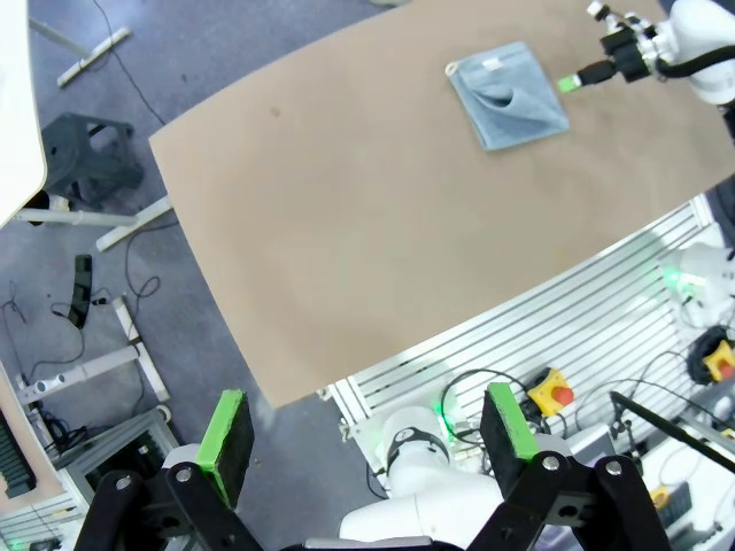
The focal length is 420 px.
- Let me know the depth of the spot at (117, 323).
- I'd say 1729 millimetres.
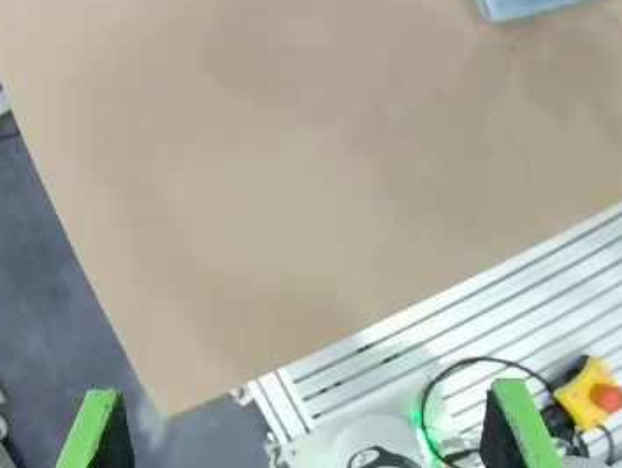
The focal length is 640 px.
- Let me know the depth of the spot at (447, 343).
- I'd say 877 millimetres.
